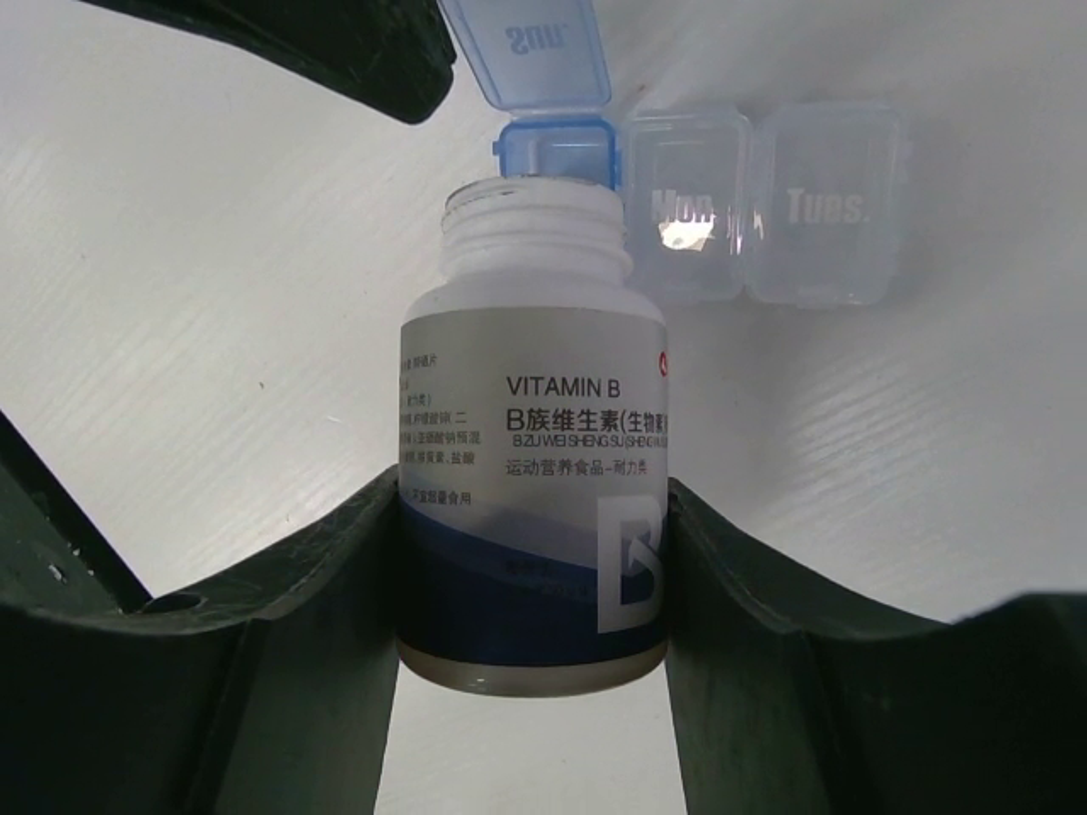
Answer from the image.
Q: What depth does the camera see the bottle at, in centimeters? Answer in a sentence.
A: The range from the camera to the bottle is 10.3 centimeters.
Q: How big is the bottle along its longest side, in centimeters? Answer in a sentence.
A: The real-world length of the bottle comes to approximately 8.3 centimeters.
Q: Would you say the bottle is wider than 2.9 centimeters?
A: Yes
